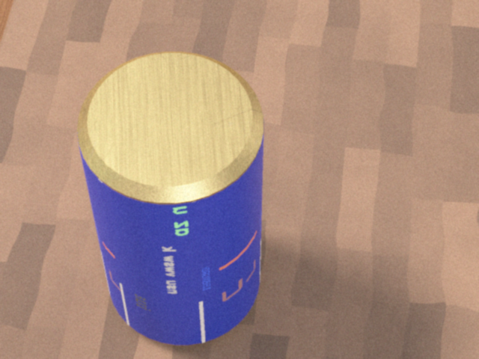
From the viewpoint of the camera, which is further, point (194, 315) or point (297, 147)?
point (297, 147)

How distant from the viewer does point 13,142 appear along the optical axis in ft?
1.81

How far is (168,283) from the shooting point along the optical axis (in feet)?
1.45

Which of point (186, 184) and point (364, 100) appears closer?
point (186, 184)

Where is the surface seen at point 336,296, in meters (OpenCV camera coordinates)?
(0.042, 0.051, 0.506)

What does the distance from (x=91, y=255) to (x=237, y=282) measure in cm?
8.6

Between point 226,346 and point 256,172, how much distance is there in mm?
109

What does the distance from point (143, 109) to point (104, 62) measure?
17.4 centimetres

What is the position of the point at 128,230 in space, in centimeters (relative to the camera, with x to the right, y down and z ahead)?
(-4.0, 1.8, 41.7)

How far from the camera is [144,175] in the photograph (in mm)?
395

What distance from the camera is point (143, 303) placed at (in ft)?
1.52

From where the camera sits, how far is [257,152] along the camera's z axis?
0.41 metres

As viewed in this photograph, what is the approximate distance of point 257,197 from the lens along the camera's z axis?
1.417 feet

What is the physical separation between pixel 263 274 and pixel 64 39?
16.7 centimetres

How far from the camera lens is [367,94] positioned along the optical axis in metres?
0.57

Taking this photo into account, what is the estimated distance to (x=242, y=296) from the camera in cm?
47.7

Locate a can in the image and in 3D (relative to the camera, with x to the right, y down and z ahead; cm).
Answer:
(176, 193), at (-2.1, 0.5, 39.3)

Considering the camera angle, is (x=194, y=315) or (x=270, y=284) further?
(x=270, y=284)
